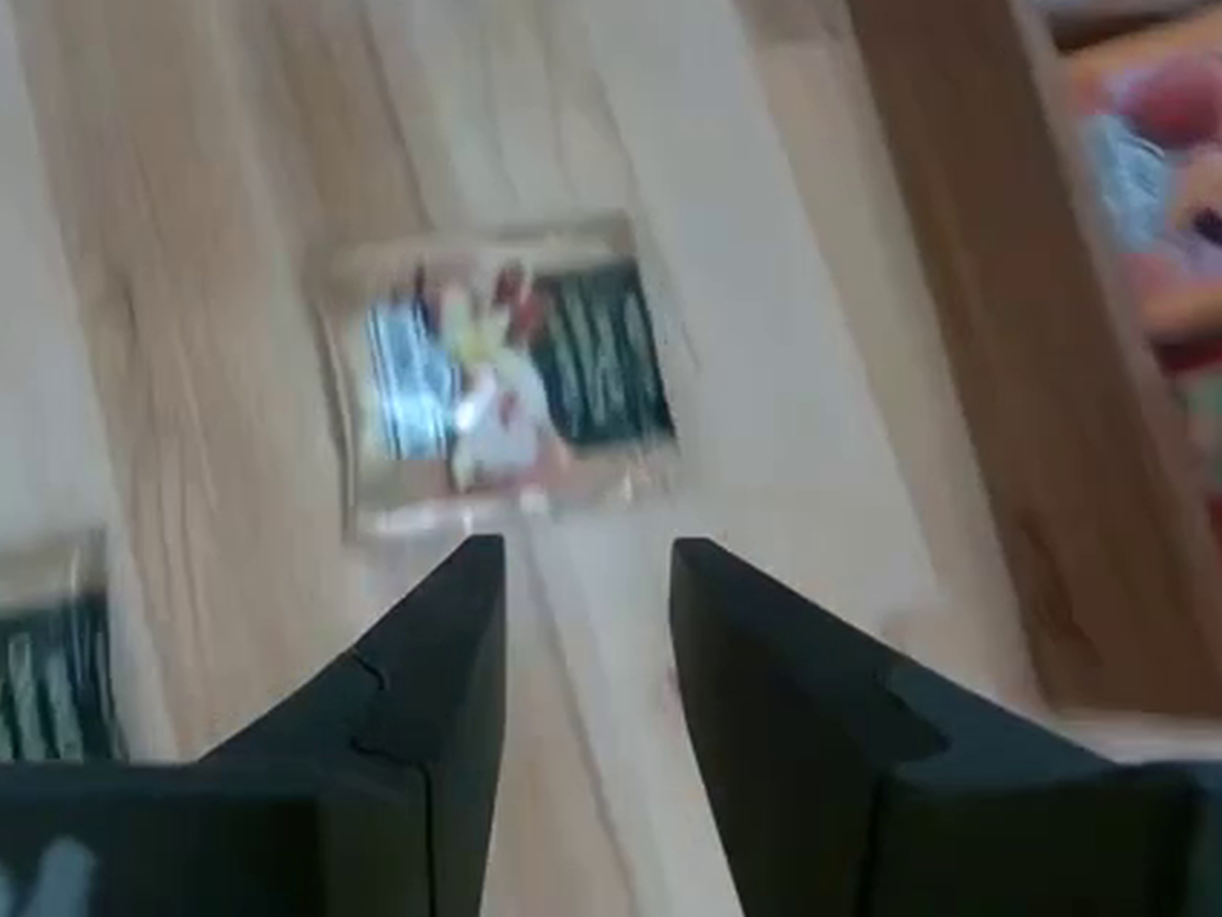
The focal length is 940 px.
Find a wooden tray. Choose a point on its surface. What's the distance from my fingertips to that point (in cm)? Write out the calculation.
Where the fingertips would meet: pixel (590, 567), depth ≈ 10.9 cm
Wooden tray: pixel (1076, 421), depth ≈ 20.9 cm
Ahead = object depth − fingertip depth = 20.9 − 10.9 = 10.0 cm
Right of the fingertips ≈ 12.0 cm
Down from the fingertips ≈ -1.6 cm
Straight-line distance = √(ahead² + right² + down²) = √(10.0² + 12.0² + (-1.6)²) = 15.7 cm
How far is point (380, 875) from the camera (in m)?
0.045
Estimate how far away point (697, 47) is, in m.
0.245
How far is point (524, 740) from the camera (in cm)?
19.3
